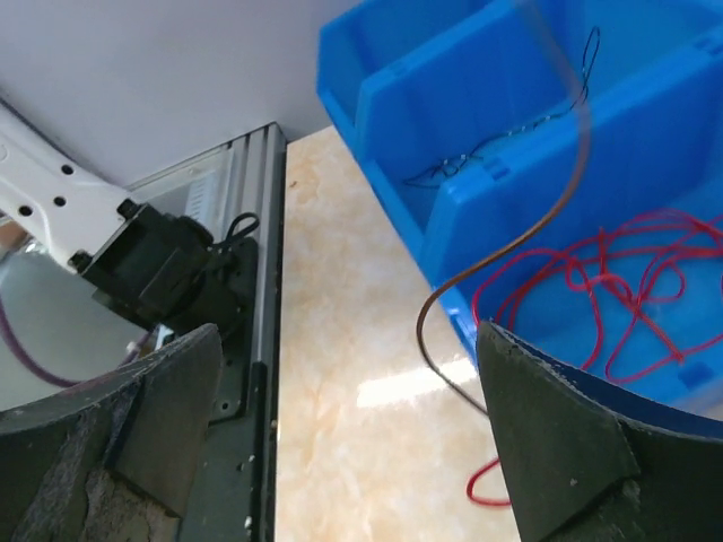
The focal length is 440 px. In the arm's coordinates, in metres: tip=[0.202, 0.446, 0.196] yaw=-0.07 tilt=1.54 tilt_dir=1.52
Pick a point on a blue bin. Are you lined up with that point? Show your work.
Blue bin: at (480, 79)
Spot straight below the gripper: (457, 467)
Offset right in the image ≈ 0.075 m
Offset up in the image ≈ 0.285 m
Image right, in the arm's axes = (cos(yaw), sin(yaw)) = (cos(-0.07), sin(-0.07)) = (0.998, -0.070)
Image up, in the arm's axes = (-sin(yaw), cos(yaw)) = (0.070, 0.998)
Move = offset right × image right + offset up × image up = 0.075 × (0.998, -0.070) + 0.285 × (0.070, 0.998) = (0.095, 0.279) m
Goal = tip + move = (0.202, 0.446) + (0.095, 0.279) = (0.297, 0.725) m
Length of the move = √(0.095² + 0.279²) = 0.295 m
Lined up (within 0.02 m)? 0.295 ≥ 0.02, so no
